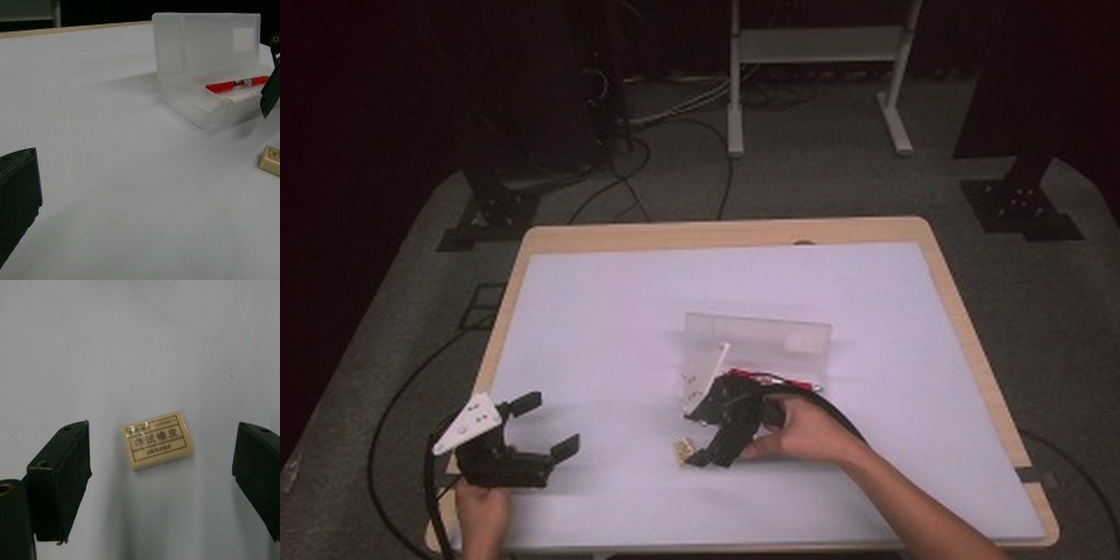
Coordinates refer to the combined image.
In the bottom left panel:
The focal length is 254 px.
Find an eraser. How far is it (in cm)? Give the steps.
Location: (158, 440)
Edges: (127, 448), (188, 431)
Apparent span = √((188 − 127)² + (448 − 431)²) = 63 px
Real span ≈ 3.2 cm
Distance from the camera = focal length × real span ÷ apparent span = 254 × 3.2 ÷ 63 = 12.9 cm
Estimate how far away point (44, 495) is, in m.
0.067
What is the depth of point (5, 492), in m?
0.064
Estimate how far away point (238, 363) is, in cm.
15.3
